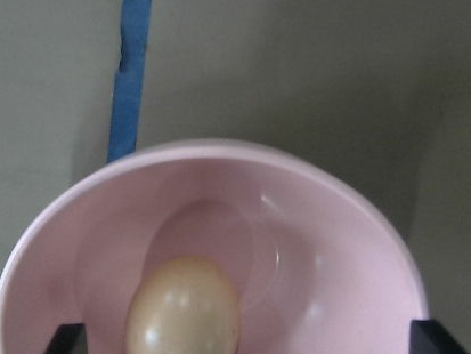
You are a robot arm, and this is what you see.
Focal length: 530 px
With respect to the fingers, the egg is located on the left.
